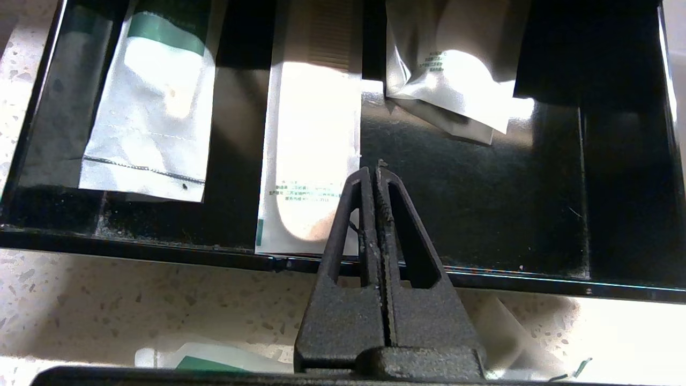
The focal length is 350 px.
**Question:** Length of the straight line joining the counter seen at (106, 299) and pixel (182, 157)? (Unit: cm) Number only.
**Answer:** 7

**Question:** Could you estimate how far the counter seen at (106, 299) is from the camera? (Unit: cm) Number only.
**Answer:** 14

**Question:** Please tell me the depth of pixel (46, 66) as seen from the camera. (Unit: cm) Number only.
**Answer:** 11

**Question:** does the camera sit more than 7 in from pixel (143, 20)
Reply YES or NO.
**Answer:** NO.

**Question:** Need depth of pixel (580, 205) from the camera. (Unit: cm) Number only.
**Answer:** 15

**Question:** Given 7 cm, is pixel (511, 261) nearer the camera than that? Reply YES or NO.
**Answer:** NO.

